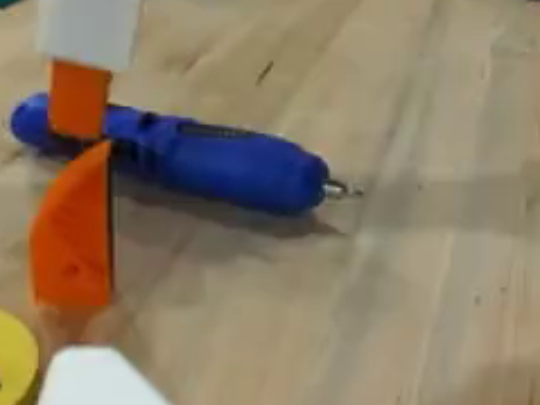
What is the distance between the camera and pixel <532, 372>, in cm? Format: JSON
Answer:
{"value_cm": 41.3}
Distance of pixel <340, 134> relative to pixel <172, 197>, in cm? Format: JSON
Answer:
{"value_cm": 15.4}
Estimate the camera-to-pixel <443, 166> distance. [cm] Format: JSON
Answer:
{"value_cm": 58.6}
